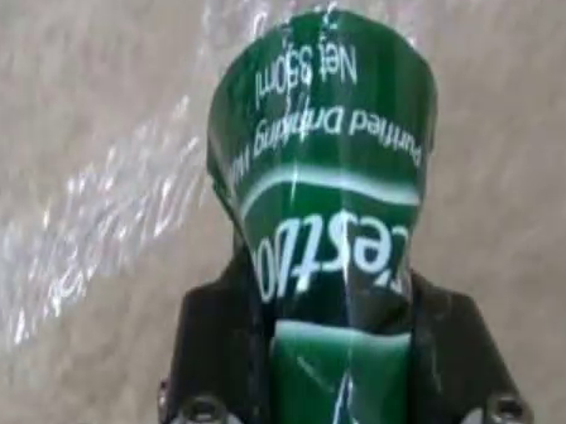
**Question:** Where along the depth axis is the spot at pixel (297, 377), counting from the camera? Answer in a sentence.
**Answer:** The spot at pixel (297, 377) is at a depth of 10.7cm.

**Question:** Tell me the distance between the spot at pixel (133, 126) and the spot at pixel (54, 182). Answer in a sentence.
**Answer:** The distance from the spot at pixel (133, 126) to the spot at pixel (54, 182) is 4.0cm.

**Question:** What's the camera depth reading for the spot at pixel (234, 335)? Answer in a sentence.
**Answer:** The distance from the camera to the spot at pixel (234, 335) comes out to 11.1cm.

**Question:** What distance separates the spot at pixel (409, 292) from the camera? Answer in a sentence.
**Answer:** The camera sees the spot at pixel (409, 292) at a depth of 11.9cm.

